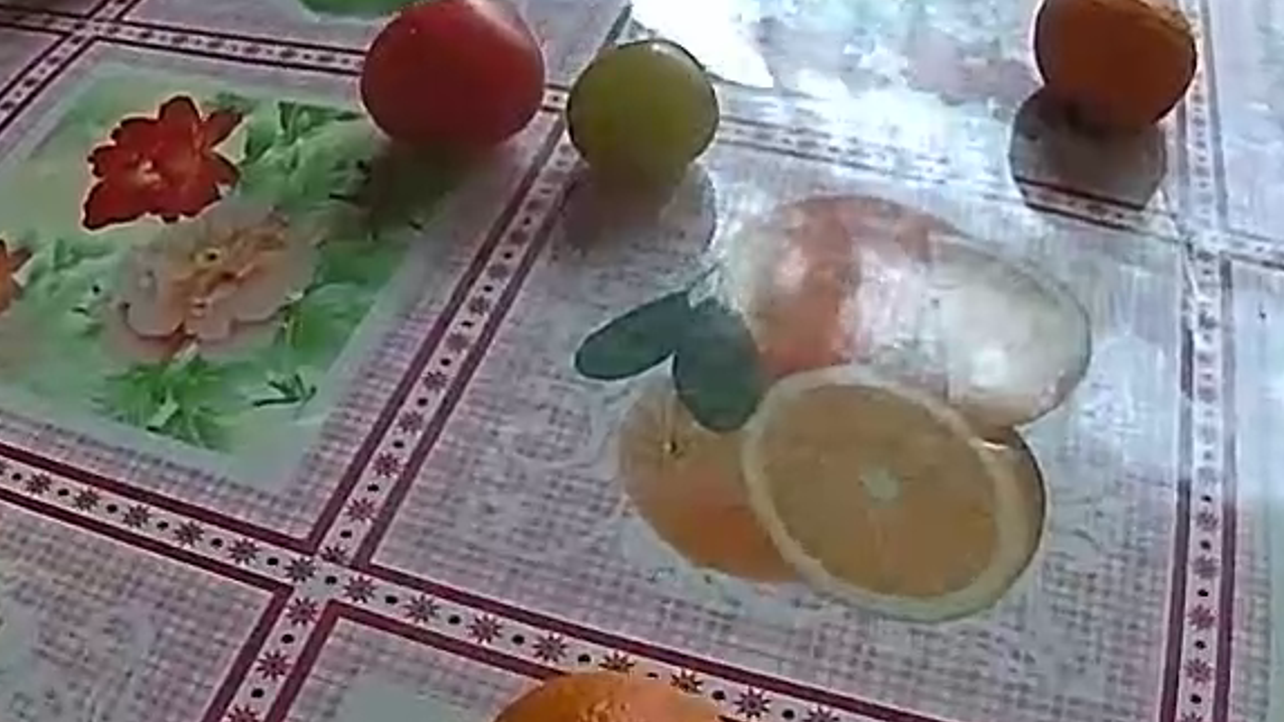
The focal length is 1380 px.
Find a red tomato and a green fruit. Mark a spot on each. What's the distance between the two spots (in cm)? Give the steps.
Red tomato: at (456, 72), depth ≈ 24.8 cm
Green fruit: at (642, 113), depth ≈ 24.3 cm
Offset in the image plane ≈ 3.4 cm
Depth offset = 24.8 - 24.3 = 0.5 cm
Distance = √(offset in the image plane² + depth offset²) = √(3.4² + 0.5²) = 3.4 cm
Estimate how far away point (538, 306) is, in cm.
23.3
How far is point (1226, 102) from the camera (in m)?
0.262
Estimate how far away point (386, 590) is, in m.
0.193
